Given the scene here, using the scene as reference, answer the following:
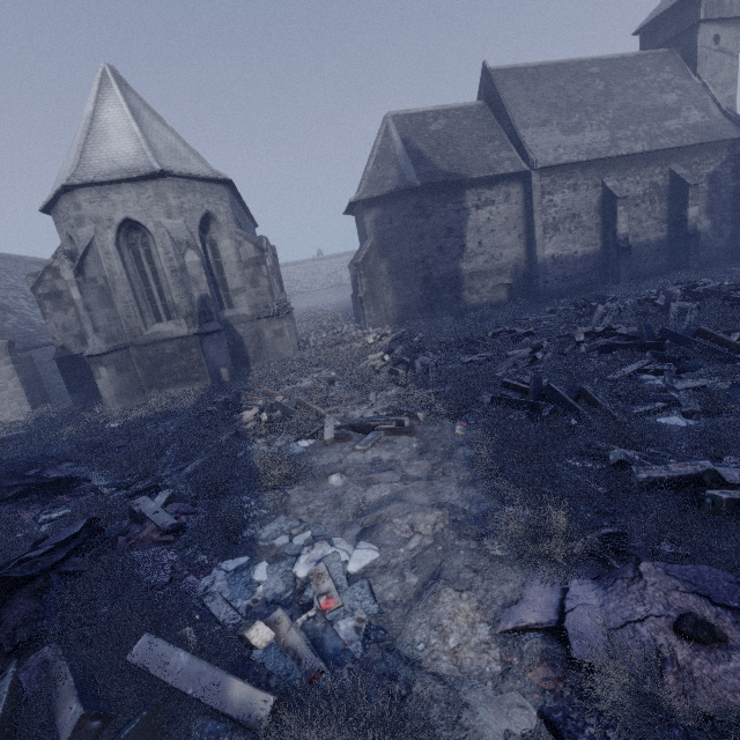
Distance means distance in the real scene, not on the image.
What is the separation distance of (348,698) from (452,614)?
1.20m

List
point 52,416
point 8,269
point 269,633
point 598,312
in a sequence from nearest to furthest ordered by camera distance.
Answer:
1. point 269,633
2. point 598,312
3. point 52,416
4. point 8,269

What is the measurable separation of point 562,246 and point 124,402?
21830 mm

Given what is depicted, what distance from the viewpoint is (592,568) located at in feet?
10.9

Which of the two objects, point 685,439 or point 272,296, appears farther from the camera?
point 272,296

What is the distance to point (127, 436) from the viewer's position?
923 centimetres

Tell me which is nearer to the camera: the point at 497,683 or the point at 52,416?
the point at 497,683

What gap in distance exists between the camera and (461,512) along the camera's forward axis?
15.2 feet

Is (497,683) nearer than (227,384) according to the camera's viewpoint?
Yes

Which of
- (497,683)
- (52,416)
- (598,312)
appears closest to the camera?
(497,683)

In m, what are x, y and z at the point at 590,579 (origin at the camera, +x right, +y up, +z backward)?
(1.89, -1.80, -3.18)

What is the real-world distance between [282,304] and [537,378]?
10853 mm

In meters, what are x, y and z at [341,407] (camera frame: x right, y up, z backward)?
(-0.67, -0.89, -8.80)

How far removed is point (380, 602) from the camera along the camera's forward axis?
3.60 meters

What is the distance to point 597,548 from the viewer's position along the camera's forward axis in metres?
3.43

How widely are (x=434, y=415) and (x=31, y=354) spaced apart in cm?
1892

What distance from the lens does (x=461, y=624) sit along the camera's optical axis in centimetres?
318

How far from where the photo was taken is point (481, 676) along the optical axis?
280cm

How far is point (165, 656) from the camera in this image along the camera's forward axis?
113 inches

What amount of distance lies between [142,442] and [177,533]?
4.92 meters

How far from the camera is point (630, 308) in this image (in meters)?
13.3

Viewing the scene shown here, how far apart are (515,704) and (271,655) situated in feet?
6.51

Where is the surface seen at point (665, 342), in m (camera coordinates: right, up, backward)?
(6.49, 0.60, -8.12)
